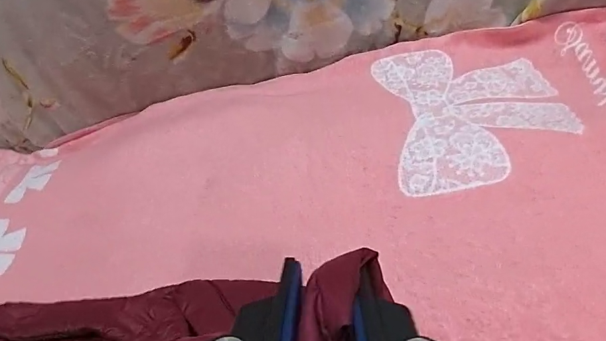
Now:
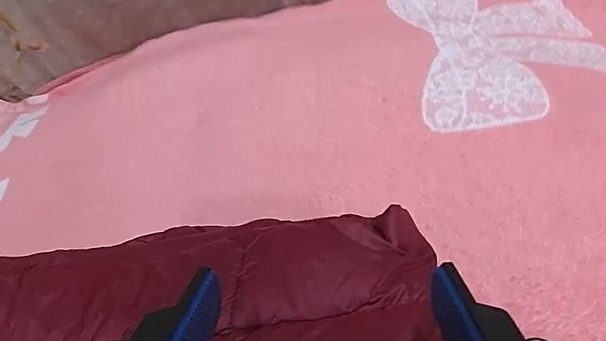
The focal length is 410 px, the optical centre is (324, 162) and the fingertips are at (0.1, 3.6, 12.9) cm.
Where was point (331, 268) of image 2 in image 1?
[316, 304]
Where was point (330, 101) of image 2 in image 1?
[318, 169]
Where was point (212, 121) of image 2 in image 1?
[216, 184]
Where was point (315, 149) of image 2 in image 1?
[306, 212]
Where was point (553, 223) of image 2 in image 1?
[506, 272]
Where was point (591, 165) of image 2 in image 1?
[543, 220]
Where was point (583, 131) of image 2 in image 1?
[539, 189]
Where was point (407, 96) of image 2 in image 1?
[385, 165]
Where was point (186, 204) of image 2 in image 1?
[195, 260]
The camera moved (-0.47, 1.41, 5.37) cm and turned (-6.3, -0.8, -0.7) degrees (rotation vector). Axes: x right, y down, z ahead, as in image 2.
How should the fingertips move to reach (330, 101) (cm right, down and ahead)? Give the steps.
Match in image 1: (318, 169)
Lens distortion: small
With the camera's turn undone = (318, 169) rotated by (6.3, 0.8, 0.7) degrees = (324, 124)
Parallax in y = 124 - 101 = 23 px
Pixels from centre = 124 - 162 = -38 px
Depth = (focal length * move down - pixels from centre * move ahead) / parallax = (410 * 1.41 - (-38) * 5.37) / 23 = (578.1 - (-204.06)) / 23 = 782.16 / 23 = 34.0 cm
Right of the camera = (x - centre x) * depth / focal length = (330 - 324) * 34.0 / 410 = 0.5 cm
Down from the camera = (y - centre y) * depth / focal length = (101 - 162) * 34.0 / 410 = -5.1 cm
From the fingertips = (right, down, depth) - fingertips = (0.5, -5.1, 34.0) - (0.1, 3.6, 12.9) = (0.4, -8.7, 21.1) cm
Between the fingers? no
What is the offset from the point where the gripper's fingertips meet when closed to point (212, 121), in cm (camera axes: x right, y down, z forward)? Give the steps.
Match in image 1: (216, 184)
Lens distortion: too large to triangulate
Estimated depth: about 35.6 cm
Right of the camera: about -10.0 cm
Down from the camera: about -3.6 cm
From the fingertips = (right, down, depth) - fingertips = (-10.0, -3.6, 35.6) - (0.1, 3.6, 12.9) = (-10.1, -7.2, 22.7) cm
Between the fingers? no
